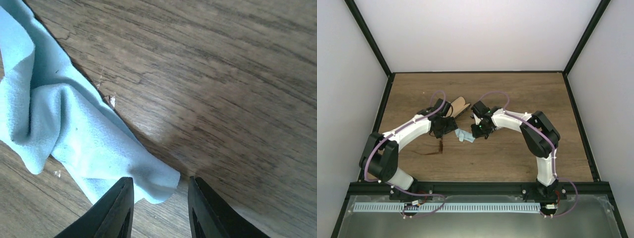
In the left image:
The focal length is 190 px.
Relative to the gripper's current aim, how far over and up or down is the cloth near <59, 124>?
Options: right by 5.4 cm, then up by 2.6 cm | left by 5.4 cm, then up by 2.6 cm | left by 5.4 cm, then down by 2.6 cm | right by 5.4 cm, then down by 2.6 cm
left by 5.4 cm, then up by 2.6 cm
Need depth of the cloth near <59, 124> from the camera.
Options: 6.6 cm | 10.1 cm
10.1 cm
